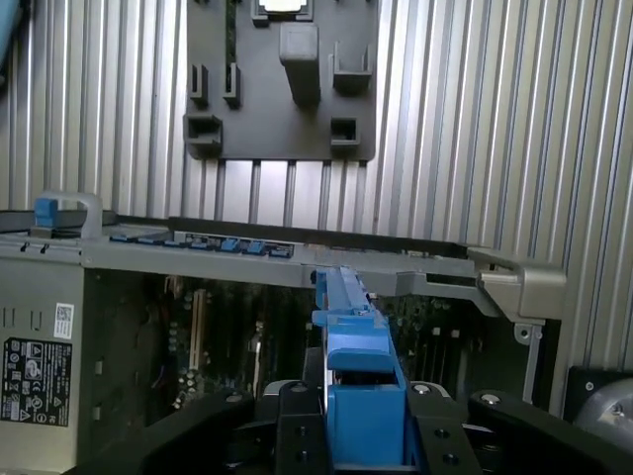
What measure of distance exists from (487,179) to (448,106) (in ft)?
0.303

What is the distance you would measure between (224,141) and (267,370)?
0.842 ft

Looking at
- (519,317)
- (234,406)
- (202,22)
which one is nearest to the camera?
(234,406)

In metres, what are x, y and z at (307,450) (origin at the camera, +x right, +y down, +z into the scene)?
(-0.002, 0.046, 0.086)

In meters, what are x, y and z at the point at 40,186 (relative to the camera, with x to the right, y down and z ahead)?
(-0.311, -0.064, 0.437)

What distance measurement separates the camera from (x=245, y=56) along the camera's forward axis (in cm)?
42.5

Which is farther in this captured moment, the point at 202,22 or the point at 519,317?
the point at 202,22

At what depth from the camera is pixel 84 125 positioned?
43.4 centimetres

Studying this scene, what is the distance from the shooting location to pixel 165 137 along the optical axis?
43.4 centimetres

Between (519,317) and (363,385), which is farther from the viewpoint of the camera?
(519,317)

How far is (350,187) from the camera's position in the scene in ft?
1.431

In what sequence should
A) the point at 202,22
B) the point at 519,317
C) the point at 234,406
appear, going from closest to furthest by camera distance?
1. the point at 234,406
2. the point at 519,317
3. the point at 202,22

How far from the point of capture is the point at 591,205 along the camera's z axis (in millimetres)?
438

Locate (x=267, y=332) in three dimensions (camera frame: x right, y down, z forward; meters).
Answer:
(-0.053, 0.098, 0.428)

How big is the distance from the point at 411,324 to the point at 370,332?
1.044 ft

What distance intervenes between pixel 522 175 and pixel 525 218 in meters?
0.048

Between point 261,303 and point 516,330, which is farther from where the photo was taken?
point 261,303

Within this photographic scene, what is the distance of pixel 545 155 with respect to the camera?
1.428 ft

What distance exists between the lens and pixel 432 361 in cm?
43.0

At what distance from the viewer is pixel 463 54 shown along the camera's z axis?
1.429ft

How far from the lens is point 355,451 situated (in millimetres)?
108

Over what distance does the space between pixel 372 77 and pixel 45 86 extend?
365 mm

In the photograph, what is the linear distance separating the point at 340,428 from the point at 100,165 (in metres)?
0.433
